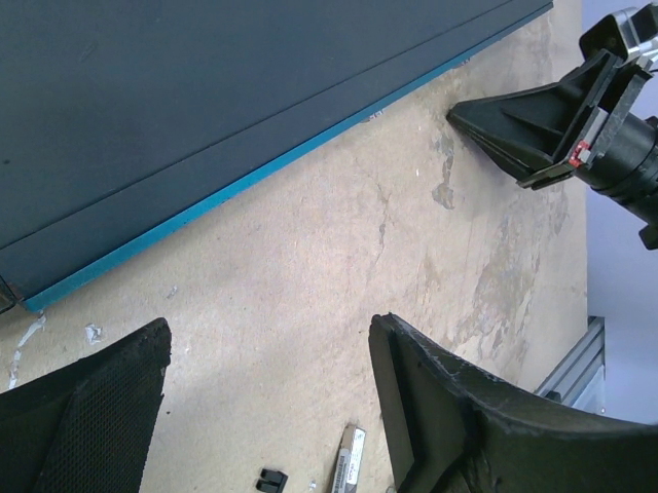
**Question:** Which one's further back, pixel [160, 421] or pixel [225, 59]?
**Answer:** pixel [160, 421]

**Question:** Which one's further back, pixel [303, 33] or pixel [441, 340]?
**Answer:** pixel [441, 340]

**Question:** Which one's further back, pixel [559, 30] or pixel [544, 106]?
**Answer:** pixel [559, 30]

